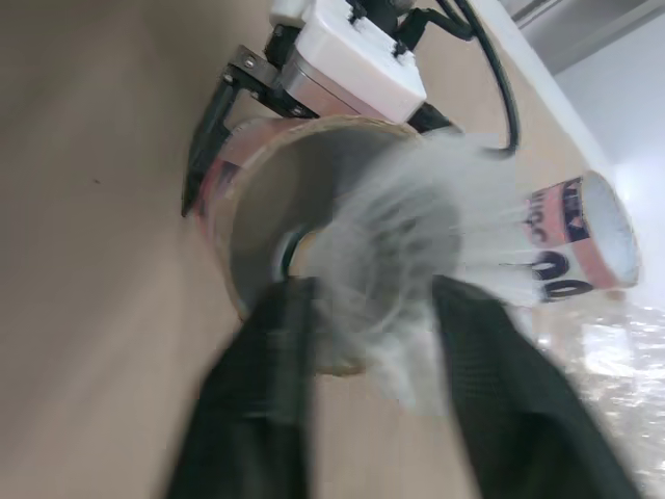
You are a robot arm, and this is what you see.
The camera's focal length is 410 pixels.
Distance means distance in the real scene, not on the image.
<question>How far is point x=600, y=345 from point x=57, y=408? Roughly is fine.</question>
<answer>~49 centimeters</answer>
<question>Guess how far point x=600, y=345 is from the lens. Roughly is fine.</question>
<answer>~43 centimeters</answer>
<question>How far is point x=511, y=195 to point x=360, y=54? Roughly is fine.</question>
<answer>~6 centimeters</answer>
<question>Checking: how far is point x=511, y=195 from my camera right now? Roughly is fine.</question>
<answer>~11 centimeters</answer>
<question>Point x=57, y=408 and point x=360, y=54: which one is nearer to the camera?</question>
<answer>point x=360, y=54</answer>
